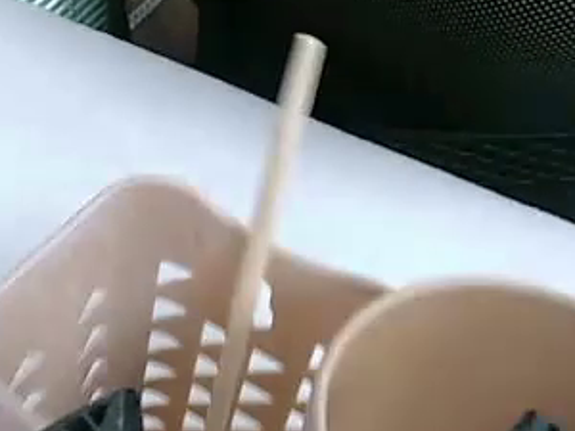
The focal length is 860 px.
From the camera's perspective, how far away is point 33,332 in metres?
0.21

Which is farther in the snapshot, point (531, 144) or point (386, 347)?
point (531, 144)

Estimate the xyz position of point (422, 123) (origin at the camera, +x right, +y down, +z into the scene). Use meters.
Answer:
(0.093, -0.064, 0.626)

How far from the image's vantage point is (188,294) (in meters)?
0.23

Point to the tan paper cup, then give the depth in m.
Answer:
(476,374), 0.195 m

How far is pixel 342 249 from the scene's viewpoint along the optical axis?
419 millimetres

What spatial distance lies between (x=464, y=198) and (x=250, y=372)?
242mm

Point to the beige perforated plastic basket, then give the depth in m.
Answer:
(58,320), 0.215 m

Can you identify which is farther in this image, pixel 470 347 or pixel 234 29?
pixel 234 29

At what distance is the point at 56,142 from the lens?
17.18 inches

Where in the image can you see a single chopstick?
(265,221)

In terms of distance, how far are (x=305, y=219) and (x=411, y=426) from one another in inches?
8.82

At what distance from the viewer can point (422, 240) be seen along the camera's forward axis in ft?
1.41

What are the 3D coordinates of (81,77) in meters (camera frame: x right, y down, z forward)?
(-0.113, -0.076, 0.470)

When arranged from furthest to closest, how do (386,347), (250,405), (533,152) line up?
1. (533,152)
2. (250,405)
3. (386,347)

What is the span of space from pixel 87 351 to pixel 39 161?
0.710 feet

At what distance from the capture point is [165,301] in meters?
0.24

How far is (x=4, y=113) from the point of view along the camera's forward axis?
44.4 cm

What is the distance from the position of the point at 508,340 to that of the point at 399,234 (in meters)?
0.25

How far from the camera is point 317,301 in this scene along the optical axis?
0.21 metres
